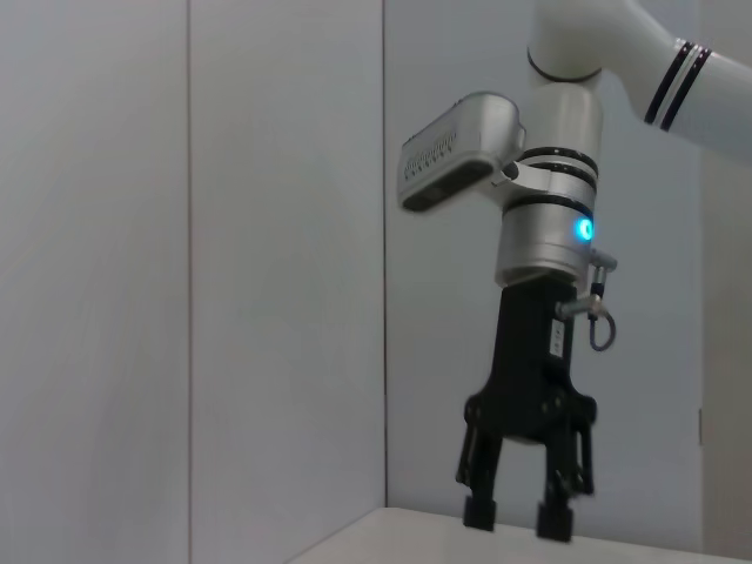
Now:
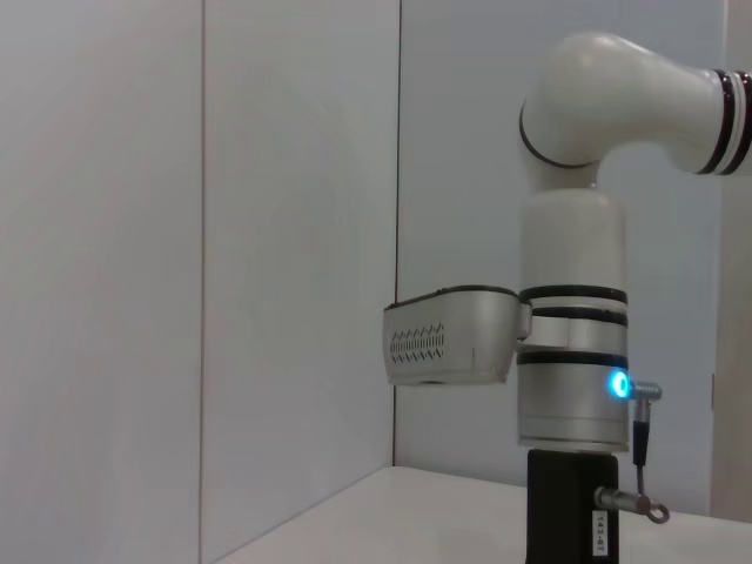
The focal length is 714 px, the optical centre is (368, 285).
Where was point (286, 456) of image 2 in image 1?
[277, 501]
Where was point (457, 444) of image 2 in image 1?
[450, 483]
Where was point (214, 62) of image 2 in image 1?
[201, 115]
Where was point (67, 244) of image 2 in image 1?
[56, 298]
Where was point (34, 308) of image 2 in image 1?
[23, 362]
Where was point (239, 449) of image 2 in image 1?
[229, 495]
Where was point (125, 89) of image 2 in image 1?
[113, 145]
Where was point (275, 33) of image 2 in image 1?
[261, 84]
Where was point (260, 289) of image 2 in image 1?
[249, 334]
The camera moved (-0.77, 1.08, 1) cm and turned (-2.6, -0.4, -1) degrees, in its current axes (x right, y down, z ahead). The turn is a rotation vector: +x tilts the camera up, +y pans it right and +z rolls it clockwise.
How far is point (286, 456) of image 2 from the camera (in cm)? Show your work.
Match in image 1: (277, 501)
Lens distortion: small
Corrected for the turn = (277, 501) rotated by (2.6, 0.4, 1) degrees = (280, 464)
Disparity in y = 464 − 456 = 8 px, too small to triangulate
Depth by eye ≈ 74.6 cm
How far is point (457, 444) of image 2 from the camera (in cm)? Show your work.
Match in image 1: (450, 483)
Lens distortion: small
Corrected for the turn = (450, 483) rotated by (2.6, 0.4, 1) degrees = (451, 450)
Disparity in x = 451 − 457 = -6 px, too small to triangulate
Depth by eye ≈ 94.0 cm
